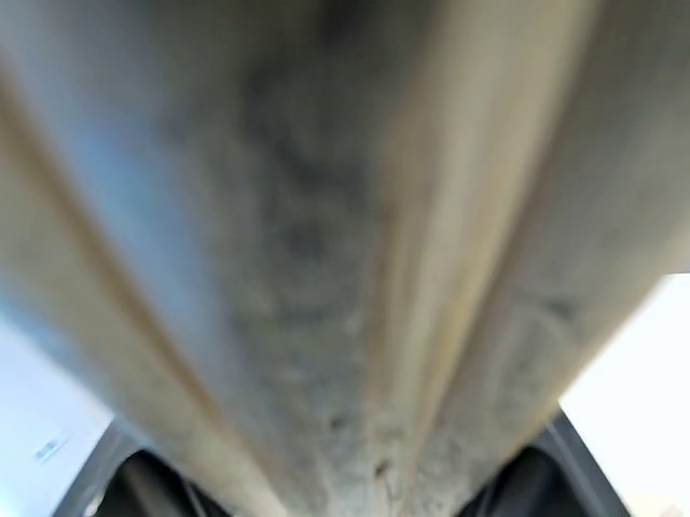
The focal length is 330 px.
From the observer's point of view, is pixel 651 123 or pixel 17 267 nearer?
pixel 651 123

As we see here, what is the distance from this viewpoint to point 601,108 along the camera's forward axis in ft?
0.172

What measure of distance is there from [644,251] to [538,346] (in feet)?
0.100

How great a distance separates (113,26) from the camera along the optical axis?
0.055 metres

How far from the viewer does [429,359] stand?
61 mm

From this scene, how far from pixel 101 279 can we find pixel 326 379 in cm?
5.0

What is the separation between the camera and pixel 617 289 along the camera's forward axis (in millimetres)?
66

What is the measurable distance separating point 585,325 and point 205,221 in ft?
0.256

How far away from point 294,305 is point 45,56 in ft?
0.213

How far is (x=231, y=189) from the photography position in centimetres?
6.2

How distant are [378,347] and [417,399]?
1.2cm

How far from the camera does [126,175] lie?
64 millimetres

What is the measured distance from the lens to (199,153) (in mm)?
61

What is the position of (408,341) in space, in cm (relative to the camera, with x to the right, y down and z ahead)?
(1.2, 1.2, 6.2)

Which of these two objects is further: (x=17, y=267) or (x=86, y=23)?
(x=17, y=267)

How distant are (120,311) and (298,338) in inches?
1.42

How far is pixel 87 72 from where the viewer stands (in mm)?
59

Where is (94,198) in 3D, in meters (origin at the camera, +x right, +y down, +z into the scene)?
(-0.050, -0.016, 0.066)

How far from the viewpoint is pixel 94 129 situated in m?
0.063

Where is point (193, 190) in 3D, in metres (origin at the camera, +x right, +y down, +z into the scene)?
(-0.028, -0.017, 0.063)

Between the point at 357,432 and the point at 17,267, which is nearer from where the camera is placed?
the point at 357,432
